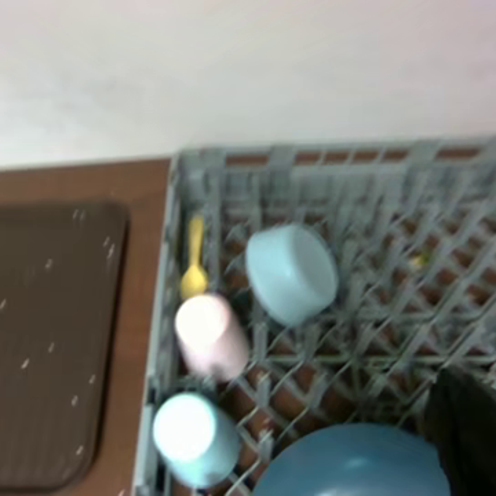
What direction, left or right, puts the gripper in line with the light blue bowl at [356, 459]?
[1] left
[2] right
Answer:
2
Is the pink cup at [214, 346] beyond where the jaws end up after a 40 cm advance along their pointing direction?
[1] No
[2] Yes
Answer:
1
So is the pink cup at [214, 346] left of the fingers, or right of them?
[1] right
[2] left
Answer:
1
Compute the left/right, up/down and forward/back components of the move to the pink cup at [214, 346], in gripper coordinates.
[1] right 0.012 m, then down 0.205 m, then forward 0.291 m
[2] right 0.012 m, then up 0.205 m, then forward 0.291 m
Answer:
1
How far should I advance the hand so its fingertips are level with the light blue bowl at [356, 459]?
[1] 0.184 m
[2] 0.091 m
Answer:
1
